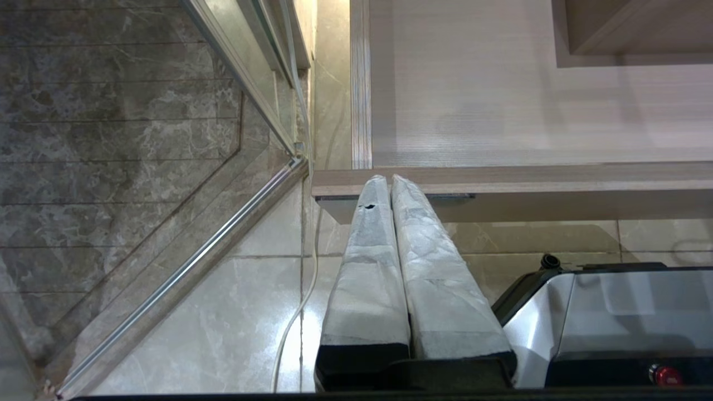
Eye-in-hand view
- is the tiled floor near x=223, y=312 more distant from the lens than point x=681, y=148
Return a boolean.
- true
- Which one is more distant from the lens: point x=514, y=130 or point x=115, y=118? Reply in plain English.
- Point x=115, y=118 lies farther out.
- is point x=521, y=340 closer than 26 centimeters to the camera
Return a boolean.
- false
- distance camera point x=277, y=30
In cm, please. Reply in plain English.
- Approximately 49.4 centimeters.
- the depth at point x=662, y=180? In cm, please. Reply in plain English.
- Estimated at 21.2 centimeters.
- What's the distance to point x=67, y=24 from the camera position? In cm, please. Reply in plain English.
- 67.1 centimeters, roughly.
